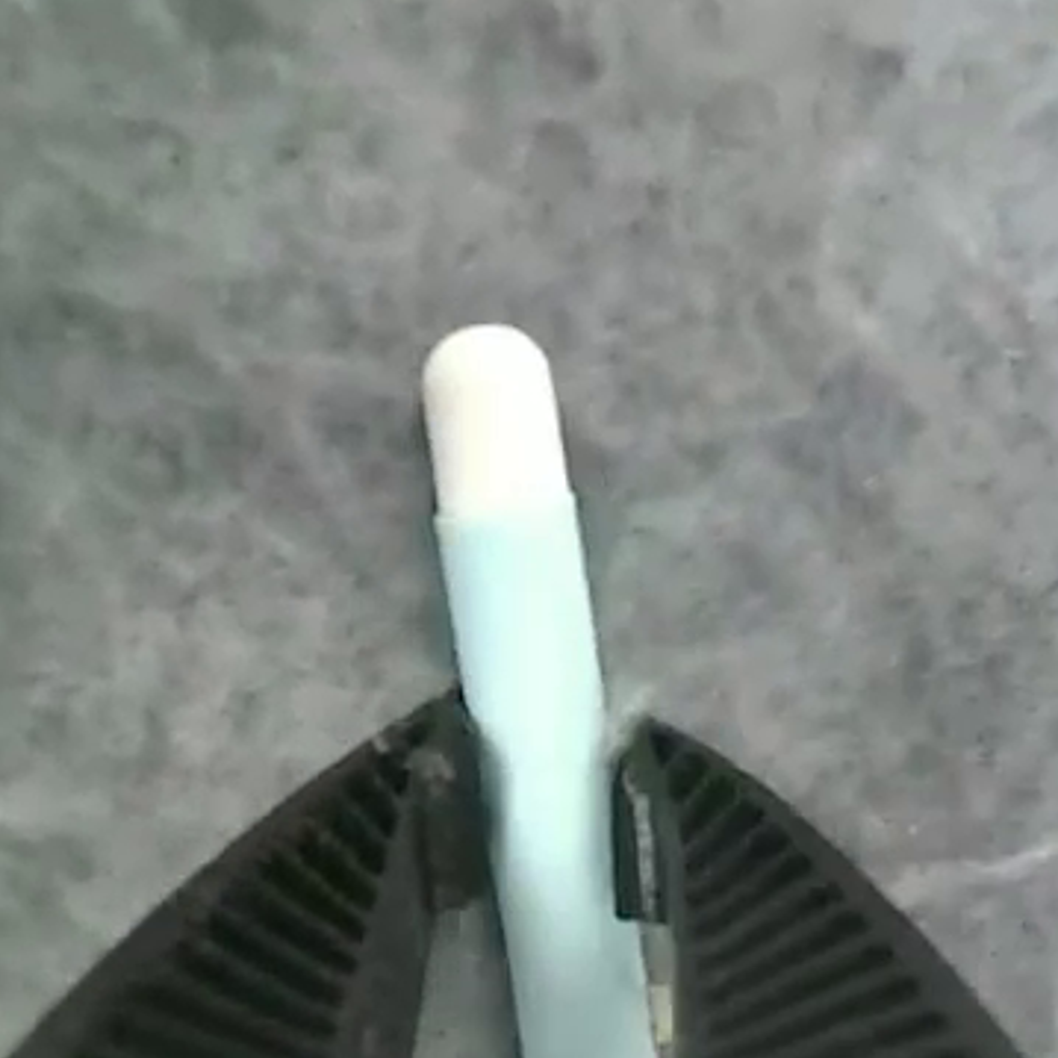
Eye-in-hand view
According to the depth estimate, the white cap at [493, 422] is 5 inches from the camera.
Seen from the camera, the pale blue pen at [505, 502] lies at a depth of 5 inches.
